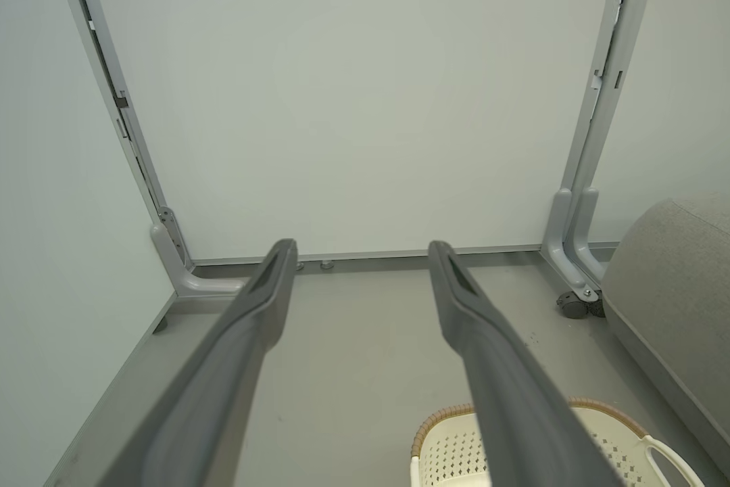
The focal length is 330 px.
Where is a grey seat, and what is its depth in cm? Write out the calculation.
Location: (693, 286)
Endpoints: (693, 199), (693, 433)
Size in pixels = 433 - 199 = 234 px
True size ≈ 35.4 cm
Depth = focal length · true size / size in pixels = 330 · 35.4 / 234 = 49.9 cm
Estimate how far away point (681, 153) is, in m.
0.74
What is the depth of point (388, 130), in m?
0.72
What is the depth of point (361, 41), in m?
0.63
